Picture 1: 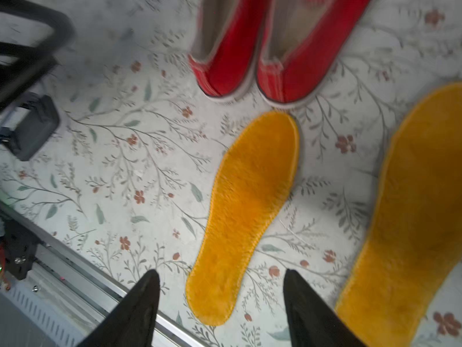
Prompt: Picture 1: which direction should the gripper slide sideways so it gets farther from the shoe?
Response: Left

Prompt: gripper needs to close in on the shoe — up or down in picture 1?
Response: Up

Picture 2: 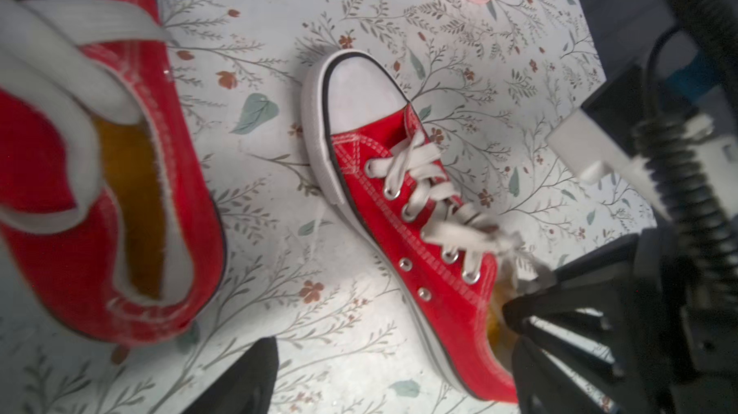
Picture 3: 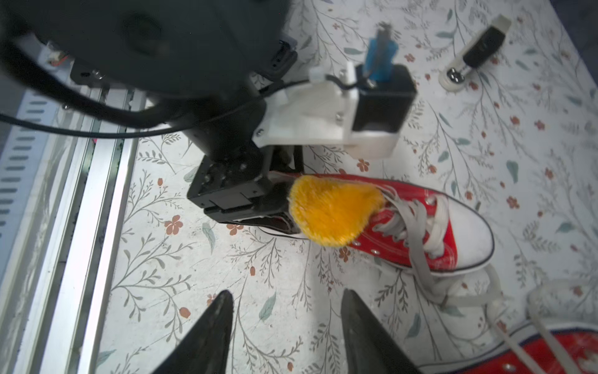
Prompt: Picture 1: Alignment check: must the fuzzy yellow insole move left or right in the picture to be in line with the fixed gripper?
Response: Left

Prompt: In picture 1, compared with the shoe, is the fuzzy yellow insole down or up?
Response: Down

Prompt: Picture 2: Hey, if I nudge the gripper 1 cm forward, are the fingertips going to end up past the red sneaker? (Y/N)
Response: N

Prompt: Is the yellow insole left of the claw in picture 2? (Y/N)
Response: Y

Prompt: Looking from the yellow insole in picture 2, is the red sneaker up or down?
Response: Down

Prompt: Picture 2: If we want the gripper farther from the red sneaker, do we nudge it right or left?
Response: Right

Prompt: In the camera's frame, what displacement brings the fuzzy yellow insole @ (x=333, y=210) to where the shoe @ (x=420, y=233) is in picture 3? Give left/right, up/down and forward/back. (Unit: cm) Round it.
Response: Right 9 cm / down 2 cm / forward 5 cm

